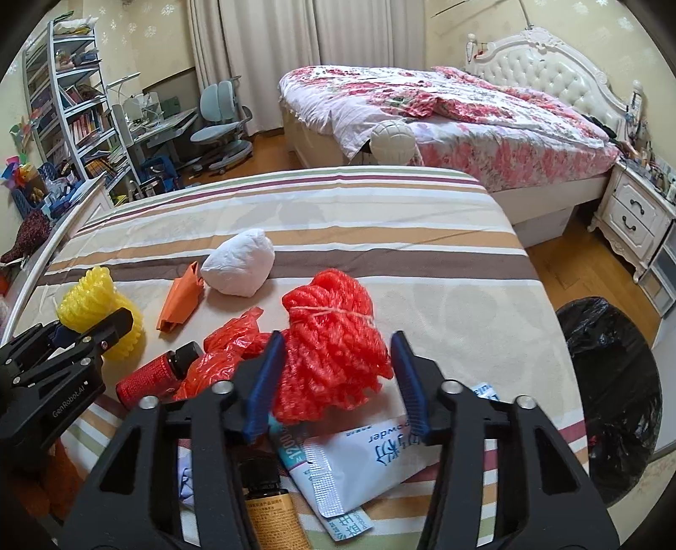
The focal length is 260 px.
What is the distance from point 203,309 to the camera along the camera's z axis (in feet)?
0.593

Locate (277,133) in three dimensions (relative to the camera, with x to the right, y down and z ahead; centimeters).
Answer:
(-65.7, -150.3, 245.2)

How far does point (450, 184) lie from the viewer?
282 mm

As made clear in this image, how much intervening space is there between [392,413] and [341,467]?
0.137ft

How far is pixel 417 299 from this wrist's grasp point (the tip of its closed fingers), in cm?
7.0

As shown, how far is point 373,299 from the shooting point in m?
0.175

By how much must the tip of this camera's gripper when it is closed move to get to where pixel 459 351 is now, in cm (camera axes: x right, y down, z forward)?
(7.3, 1.1, 1.4)

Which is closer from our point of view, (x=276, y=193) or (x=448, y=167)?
(x=276, y=193)

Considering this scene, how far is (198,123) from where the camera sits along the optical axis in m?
2.005

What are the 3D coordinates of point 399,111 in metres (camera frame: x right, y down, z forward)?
(0.143, -0.381, 0.515)

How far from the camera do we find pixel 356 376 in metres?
0.106

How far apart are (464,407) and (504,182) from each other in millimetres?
817

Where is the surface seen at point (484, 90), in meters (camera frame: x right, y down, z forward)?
(0.915, -1.145, 1.141)

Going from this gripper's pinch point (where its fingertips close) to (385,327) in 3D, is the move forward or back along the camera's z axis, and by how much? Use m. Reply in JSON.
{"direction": "forward", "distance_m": 0.031}

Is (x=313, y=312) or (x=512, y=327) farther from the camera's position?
(x=512, y=327)

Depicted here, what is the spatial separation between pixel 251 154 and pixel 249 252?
2372mm

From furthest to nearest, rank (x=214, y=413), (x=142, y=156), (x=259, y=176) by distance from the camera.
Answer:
(x=142, y=156)
(x=259, y=176)
(x=214, y=413)

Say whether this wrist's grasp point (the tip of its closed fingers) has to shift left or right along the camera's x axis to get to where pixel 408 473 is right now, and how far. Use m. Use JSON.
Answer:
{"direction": "right", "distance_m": 0.031}

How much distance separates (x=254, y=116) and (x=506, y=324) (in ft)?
9.372

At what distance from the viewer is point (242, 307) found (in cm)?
18.0

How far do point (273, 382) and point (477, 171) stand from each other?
71.1 cm

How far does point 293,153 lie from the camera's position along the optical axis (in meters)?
2.030

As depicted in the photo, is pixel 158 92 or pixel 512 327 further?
pixel 158 92

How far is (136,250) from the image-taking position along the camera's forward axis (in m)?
0.251

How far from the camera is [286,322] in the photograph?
16.8 centimetres

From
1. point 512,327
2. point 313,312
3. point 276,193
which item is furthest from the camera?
point 276,193

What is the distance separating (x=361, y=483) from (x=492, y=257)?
194 mm
